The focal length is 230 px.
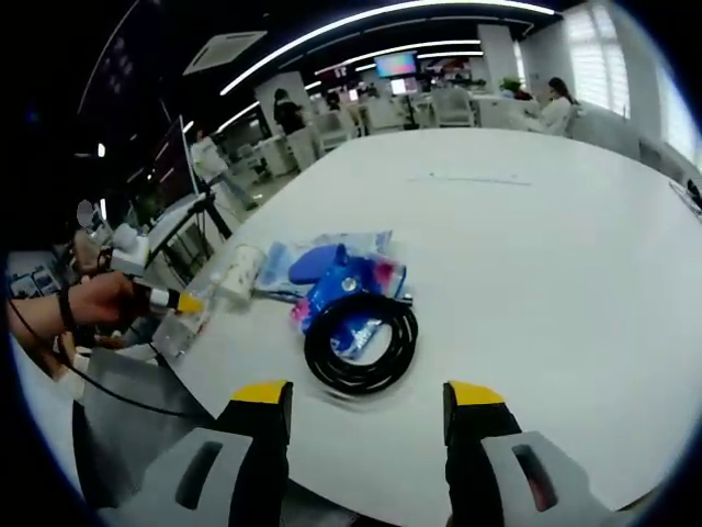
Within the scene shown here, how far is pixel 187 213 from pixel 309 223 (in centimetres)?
33.6

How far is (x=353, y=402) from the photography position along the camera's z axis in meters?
0.199

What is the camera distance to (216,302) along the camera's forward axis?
37.8 centimetres

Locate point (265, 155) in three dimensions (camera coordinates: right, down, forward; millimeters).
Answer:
(-1658, -2033, 3375)

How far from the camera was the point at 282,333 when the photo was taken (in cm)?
28.5

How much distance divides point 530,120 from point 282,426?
8.026ft

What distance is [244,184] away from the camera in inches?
155.13

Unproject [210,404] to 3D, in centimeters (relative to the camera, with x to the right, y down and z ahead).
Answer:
(-20.4, 17.6, 22.4)

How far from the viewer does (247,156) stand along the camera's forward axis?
3614 millimetres

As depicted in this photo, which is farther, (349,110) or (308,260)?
(349,110)

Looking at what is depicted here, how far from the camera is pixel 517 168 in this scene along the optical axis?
0.439 meters

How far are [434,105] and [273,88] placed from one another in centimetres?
350.6

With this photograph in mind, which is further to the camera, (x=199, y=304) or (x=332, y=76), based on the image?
(x=332, y=76)

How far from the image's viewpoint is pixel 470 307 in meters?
0.236

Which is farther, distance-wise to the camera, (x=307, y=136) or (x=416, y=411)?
(x=307, y=136)

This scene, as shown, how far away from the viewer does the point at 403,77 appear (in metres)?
2.363

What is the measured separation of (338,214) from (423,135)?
25.00 inches

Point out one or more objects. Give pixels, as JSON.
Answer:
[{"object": "coiled black cable", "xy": [362, 343]}]
